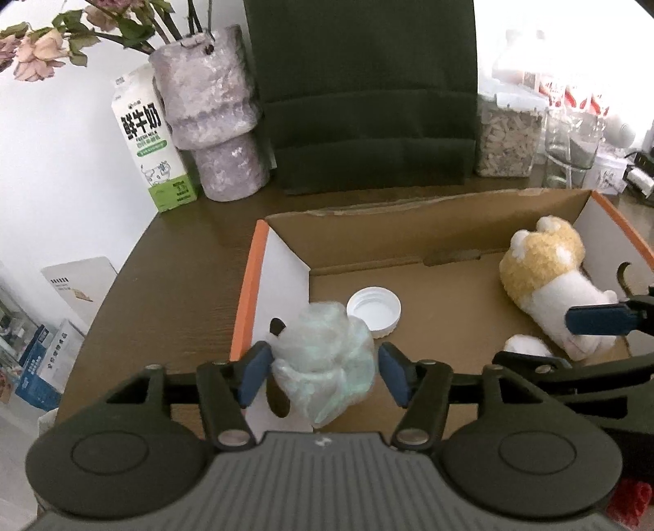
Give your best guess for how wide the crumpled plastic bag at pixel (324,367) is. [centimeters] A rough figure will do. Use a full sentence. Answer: To fit around the crumpled plastic bag at pixel (324,367), the fingers should spread 5 centimeters.
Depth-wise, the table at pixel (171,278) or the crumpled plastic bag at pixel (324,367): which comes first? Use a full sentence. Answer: Of the crumpled plastic bag at pixel (324,367) and the table at pixel (171,278), the one nearer the lens is the crumpled plastic bag.
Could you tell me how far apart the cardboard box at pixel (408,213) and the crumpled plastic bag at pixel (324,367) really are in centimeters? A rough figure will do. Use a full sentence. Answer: The 3D distance between the cardboard box at pixel (408,213) and the crumpled plastic bag at pixel (324,367) comes to 15 centimeters.
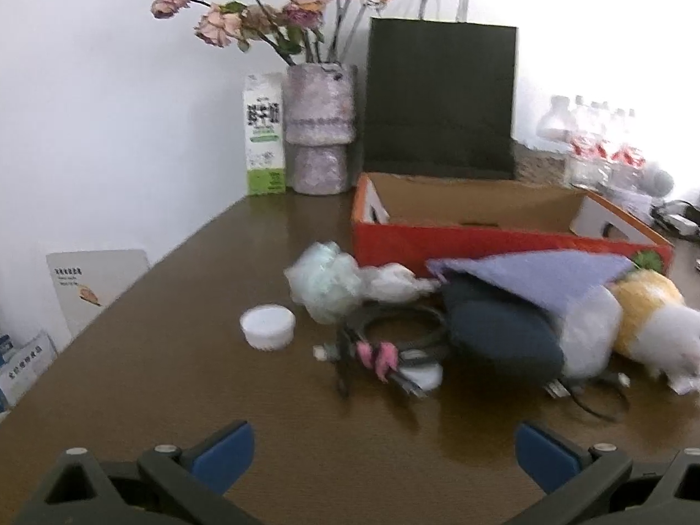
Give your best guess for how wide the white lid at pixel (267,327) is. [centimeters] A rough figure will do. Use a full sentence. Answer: To fit around the white lid at pixel (267,327), the fingers should spread 4 centimeters.
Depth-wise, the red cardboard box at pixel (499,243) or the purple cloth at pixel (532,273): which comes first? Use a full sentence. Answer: Of the purple cloth at pixel (532,273) and the red cardboard box at pixel (499,243), the one nearer the lens is the purple cloth.
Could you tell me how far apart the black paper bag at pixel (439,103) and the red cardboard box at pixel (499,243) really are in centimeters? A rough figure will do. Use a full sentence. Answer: The 3D distance between the black paper bag at pixel (439,103) and the red cardboard box at pixel (499,243) comes to 40 centimeters.
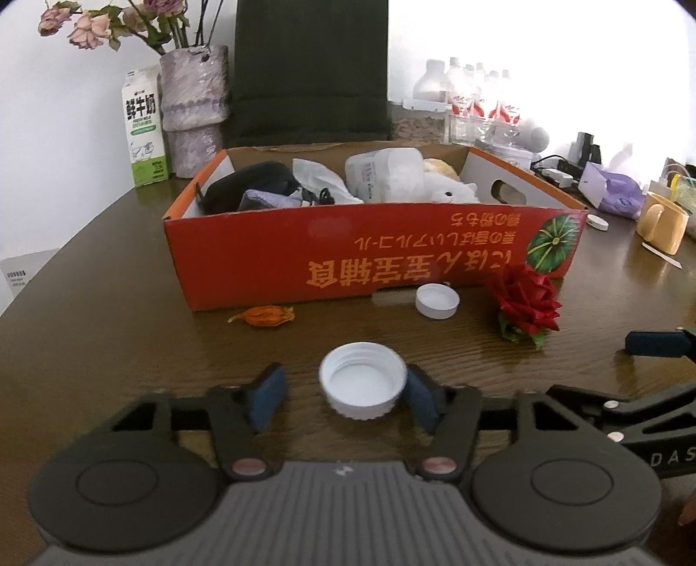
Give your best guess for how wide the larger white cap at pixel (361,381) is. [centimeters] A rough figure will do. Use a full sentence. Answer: To fit around the larger white cap at pixel (361,381), the fingers should spread 4 centimeters.
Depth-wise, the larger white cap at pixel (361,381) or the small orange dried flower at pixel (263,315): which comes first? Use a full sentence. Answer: Of the small orange dried flower at pixel (263,315) and the larger white cap at pixel (361,381), the one nearer the lens is the larger white cap.
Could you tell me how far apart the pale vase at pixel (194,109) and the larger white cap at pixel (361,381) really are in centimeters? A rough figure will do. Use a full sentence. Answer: The 3D distance between the pale vase at pixel (194,109) and the larger white cap at pixel (361,381) comes to 52 centimeters.
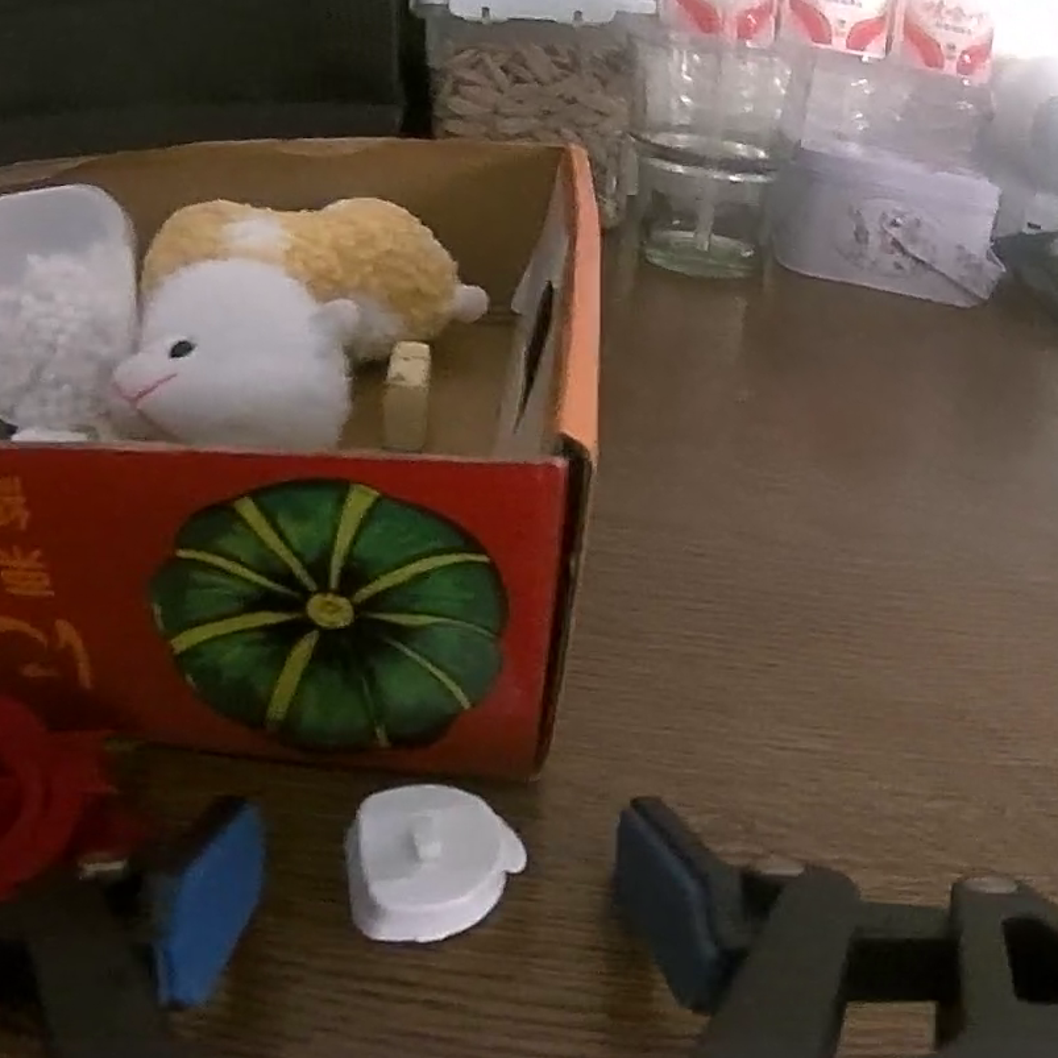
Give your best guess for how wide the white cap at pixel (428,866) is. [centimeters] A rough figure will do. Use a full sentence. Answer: To fit around the white cap at pixel (428,866), the fingers should spread 3 centimeters.
